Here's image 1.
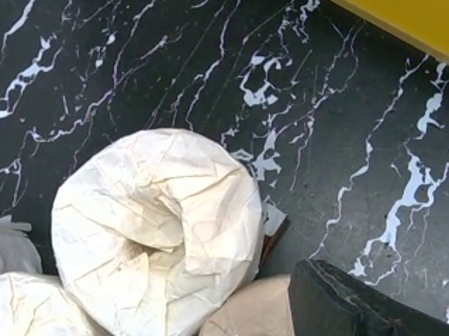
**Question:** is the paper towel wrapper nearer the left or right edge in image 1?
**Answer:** left

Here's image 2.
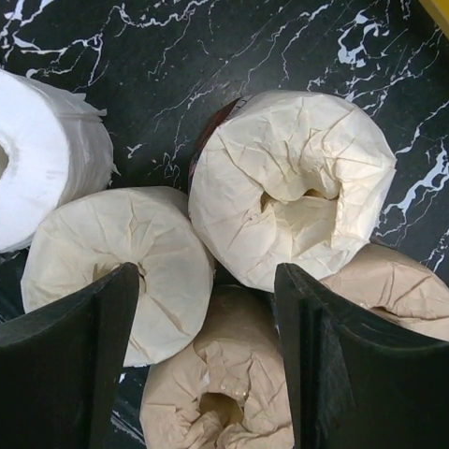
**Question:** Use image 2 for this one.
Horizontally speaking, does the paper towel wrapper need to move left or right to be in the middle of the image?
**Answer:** left

